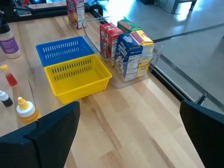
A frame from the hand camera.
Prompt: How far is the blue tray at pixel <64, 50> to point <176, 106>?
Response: Point <176, 106> lies at a distance from the blue tray at pixel <64, 50> of about 15.8 in.

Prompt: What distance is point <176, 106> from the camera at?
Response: The image puts point <176, 106> at a depth of 16.4 in.

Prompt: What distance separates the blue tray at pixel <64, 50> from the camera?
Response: In this image, the depth of the blue tray at pixel <64, 50> is roughly 20.7 in.

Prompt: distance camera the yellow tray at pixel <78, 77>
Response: The yellow tray at pixel <78, 77> sits 18.5 in from the camera.

